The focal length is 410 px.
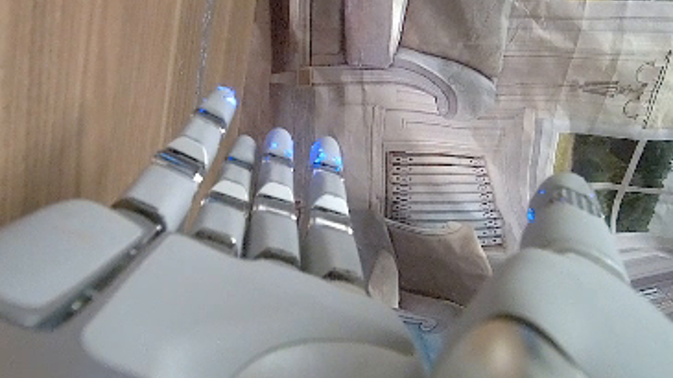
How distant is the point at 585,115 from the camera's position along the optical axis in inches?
26.28

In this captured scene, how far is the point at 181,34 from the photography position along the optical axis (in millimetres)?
317

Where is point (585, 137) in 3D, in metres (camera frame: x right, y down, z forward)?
(0.401, -0.079, 0.686)

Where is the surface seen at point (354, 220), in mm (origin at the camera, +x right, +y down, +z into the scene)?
(27, 44, 652)

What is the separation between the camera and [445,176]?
24.62 inches

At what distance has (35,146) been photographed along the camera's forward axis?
0.17 metres

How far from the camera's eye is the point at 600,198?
2.392 ft

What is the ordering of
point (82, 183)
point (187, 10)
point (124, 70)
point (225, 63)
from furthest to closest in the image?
point (225, 63)
point (187, 10)
point (124, 70)
point (82, 183)

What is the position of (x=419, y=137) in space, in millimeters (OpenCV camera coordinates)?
(122, -72, 616)

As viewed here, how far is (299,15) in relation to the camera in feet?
1.96

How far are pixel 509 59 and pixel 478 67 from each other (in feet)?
0.15

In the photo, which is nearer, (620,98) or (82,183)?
(82,183)

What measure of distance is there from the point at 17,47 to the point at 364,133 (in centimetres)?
48.8

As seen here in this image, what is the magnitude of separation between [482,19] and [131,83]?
0.54 meters

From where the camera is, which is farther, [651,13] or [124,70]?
[651,13]

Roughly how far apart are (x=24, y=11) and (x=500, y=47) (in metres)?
0.62

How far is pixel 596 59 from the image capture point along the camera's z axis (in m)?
0.62

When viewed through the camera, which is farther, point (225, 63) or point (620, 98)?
point (620, 98)

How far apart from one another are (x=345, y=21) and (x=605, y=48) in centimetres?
38.0

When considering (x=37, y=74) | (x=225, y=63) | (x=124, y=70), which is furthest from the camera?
(x=225, y=63)

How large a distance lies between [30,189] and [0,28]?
0.06 meters

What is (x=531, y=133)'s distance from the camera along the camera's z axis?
681mm

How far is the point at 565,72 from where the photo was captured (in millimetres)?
636
